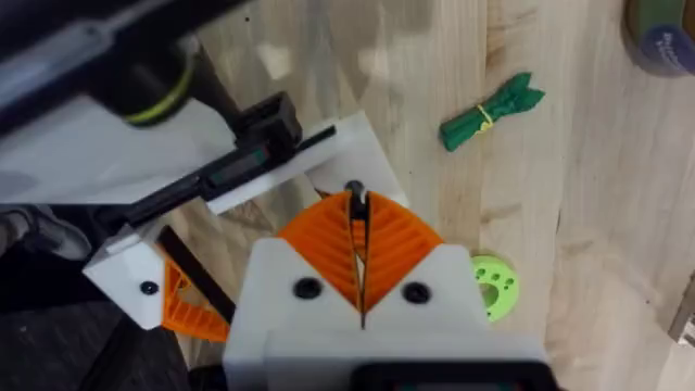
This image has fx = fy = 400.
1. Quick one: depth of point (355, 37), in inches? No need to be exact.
14 in
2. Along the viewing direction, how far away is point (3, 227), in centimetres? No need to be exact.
104 cm
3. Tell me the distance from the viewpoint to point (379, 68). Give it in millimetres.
361 mm
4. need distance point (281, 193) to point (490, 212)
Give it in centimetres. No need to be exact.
22 cm
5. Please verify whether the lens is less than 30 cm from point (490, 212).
no
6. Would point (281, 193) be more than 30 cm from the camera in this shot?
yes
